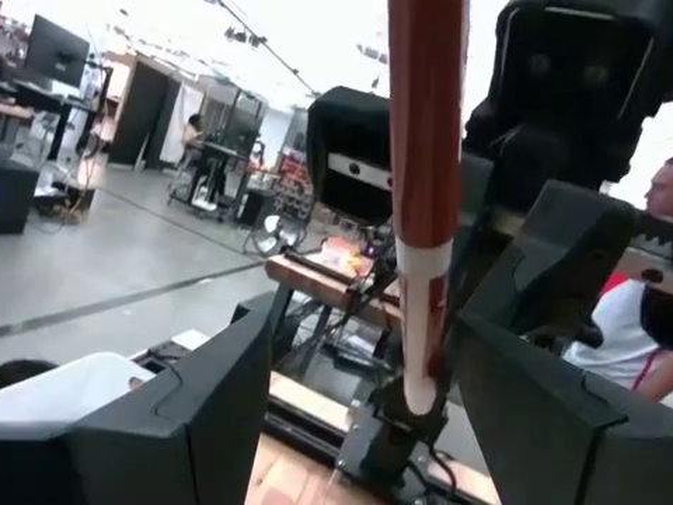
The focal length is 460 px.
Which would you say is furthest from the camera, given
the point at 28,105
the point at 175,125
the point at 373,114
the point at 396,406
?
the point at 175,125

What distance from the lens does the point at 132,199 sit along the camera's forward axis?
5131 mm

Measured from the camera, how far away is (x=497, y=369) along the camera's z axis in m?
0.085

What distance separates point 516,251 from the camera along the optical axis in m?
0.147

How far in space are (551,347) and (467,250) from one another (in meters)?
0.054

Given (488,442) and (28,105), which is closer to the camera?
(488,442)

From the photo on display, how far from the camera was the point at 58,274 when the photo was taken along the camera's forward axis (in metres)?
2.794

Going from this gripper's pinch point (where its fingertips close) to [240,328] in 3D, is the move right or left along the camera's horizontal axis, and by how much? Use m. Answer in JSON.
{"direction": "left", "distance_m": 0.028}

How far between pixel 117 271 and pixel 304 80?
2.991 meters

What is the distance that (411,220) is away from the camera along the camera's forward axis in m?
0.081

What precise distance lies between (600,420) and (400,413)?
548mm

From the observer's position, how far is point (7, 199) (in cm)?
293.5

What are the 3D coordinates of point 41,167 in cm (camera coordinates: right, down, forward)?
(-241.4, -69.4, 364.8)

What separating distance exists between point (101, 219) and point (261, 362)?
4.639 metres

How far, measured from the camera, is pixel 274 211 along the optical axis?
5.492 metres

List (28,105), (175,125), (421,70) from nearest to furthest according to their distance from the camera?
1. (421,70)
2. (28,105)
3. (175,125)

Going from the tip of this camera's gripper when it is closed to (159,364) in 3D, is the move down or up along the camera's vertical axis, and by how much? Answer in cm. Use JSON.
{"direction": "down", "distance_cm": 14.5}

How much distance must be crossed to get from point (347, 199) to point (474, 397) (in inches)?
5.78

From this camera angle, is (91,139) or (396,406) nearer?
(396,406)

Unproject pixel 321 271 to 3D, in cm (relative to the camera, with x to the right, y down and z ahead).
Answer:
(-6.1, 7.7, 185.7)

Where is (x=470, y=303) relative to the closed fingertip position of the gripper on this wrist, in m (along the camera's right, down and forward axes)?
(0.032, -0.005, 0.028)

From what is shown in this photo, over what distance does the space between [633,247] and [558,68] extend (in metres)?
0.068

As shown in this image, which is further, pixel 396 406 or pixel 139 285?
pixel 139 285

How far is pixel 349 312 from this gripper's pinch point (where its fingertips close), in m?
1.560

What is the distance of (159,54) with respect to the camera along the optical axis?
16.678 ft

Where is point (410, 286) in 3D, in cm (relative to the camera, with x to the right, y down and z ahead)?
(1.5, 0.7, 9.3)

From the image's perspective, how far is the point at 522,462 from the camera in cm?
7.7
